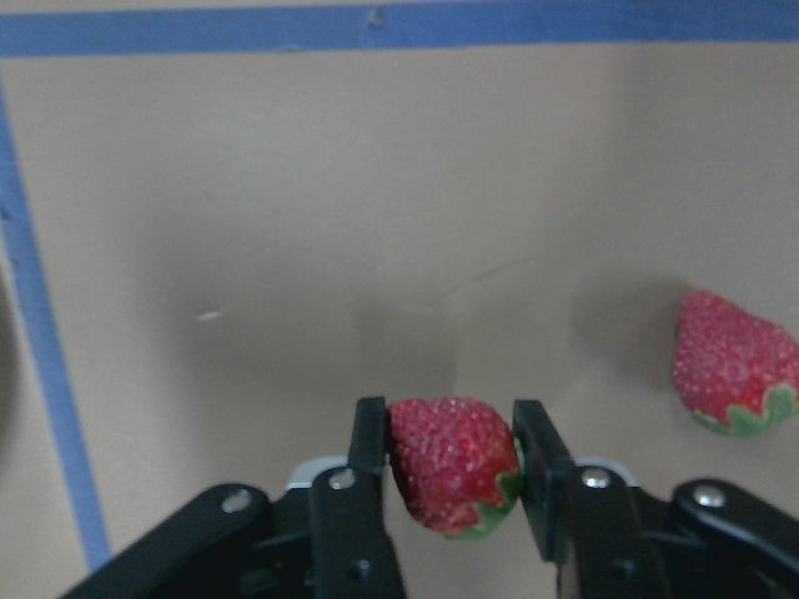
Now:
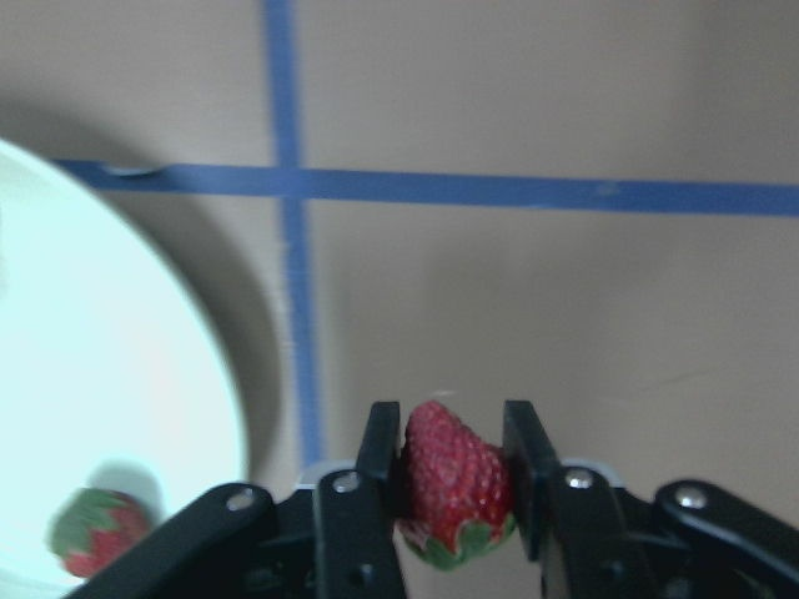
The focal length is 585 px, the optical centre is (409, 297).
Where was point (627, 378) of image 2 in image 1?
[436, 277]
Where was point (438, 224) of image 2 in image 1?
[167, 82]
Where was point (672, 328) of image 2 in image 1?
[481, 206]
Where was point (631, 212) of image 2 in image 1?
[408, 49]
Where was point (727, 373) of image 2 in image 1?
[556, 261]
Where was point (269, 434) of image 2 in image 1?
[7, 388]
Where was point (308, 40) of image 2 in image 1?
out of view
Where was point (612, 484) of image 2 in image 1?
on the gripper
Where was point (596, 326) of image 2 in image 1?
[388, 209]
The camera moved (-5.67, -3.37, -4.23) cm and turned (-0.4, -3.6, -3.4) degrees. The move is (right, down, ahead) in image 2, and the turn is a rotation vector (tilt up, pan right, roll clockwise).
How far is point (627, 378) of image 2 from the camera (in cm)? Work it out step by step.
Same point in image 1: (436, 277)
Lens distortion: small
Without the rotation = (436, 277) rotated by (0.4, 3.6, 3.4) degrees = (474, 276)
Parallax in x = 474 - 627 = -153 px
Pixels from centre = 474 - 409 = 65 px
Depth = (focal length * move right - pixels from centre * move ahead) / parallax = (585 * (-5.67) - 65 * (-4.23)) / (-153) = (-3316.95 - (-274.95)) / (-153) = -3042 / (-153) = 19.9 cm
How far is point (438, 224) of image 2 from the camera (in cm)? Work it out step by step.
Same point in image 1: (167, 82)
Lens distortion: small
Without the rotation = (167, 82) rotated by (0.4, 3.6, 3.4) degrees = (221, 70)
Parallax in x = 221 - 438 = -217 px
Pixels from centre = 221 - 409 = -188 px
Depth = (focal length * move right - pixels from centre * move ahead) / parallax = (585 * (-5.67) - (-188) * (-4.23)) / (-217) = (-3316.95 - 795.24) / (-217) = -4112.19 / (-217) = 19.0 cm
